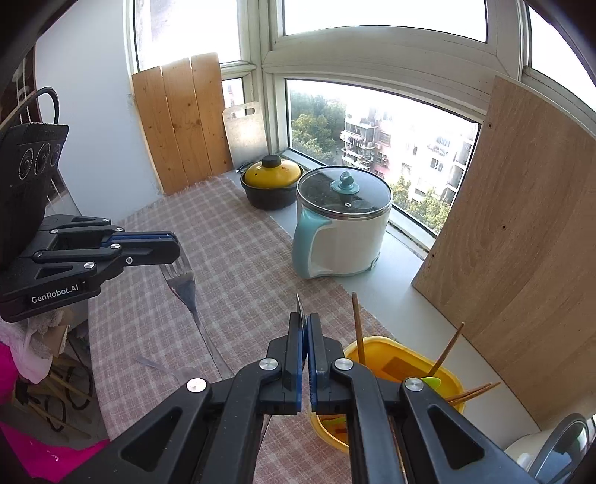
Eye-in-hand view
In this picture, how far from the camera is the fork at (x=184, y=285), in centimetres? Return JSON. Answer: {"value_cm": 17.2}
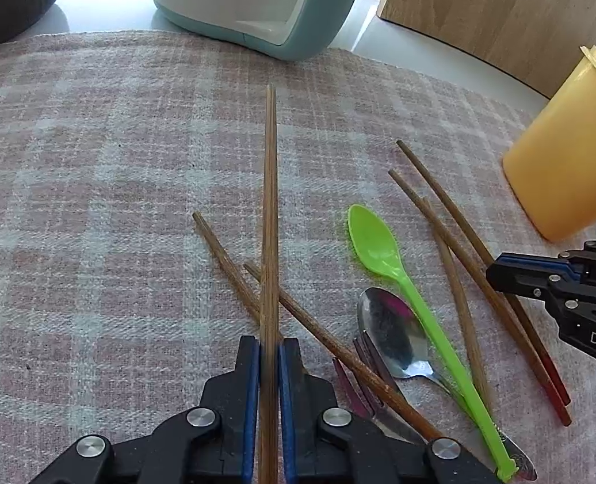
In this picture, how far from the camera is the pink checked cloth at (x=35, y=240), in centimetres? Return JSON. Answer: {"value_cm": 13.4}
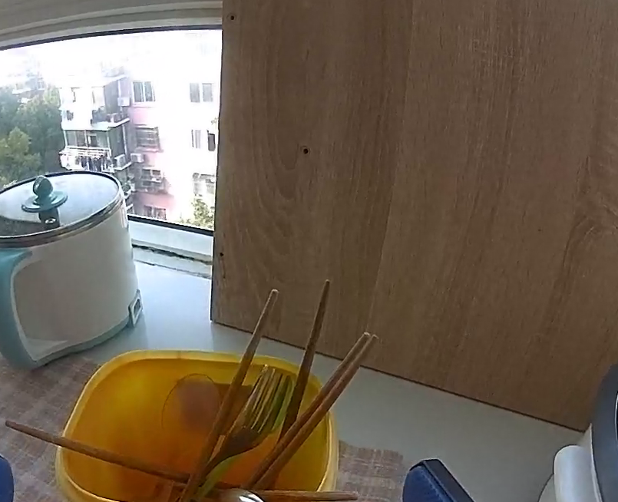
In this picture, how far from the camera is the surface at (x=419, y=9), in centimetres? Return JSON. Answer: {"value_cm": 35.9}
